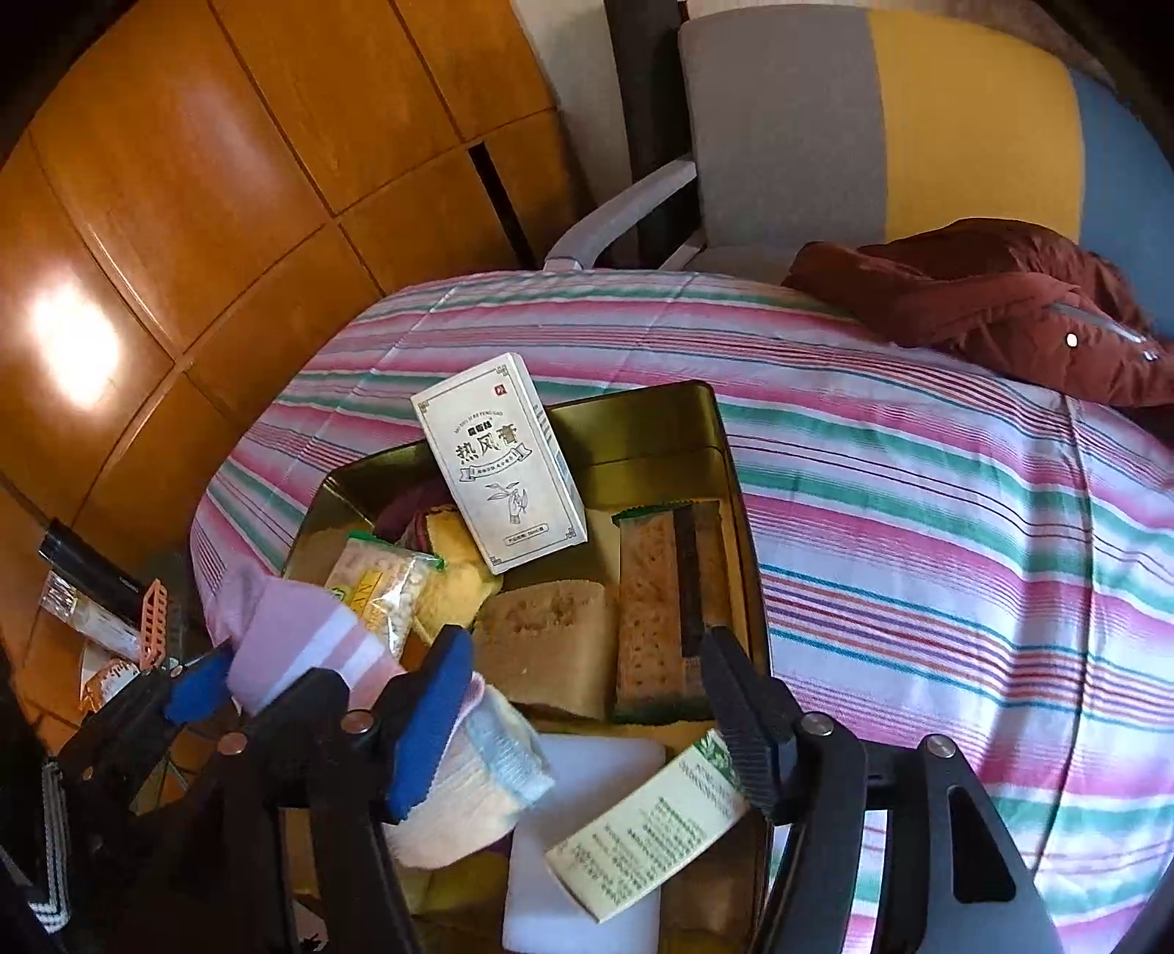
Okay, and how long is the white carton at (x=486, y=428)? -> 93 mm.
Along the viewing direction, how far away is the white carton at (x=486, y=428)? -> 198 mm.
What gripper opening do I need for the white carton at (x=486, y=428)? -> 54 mm.
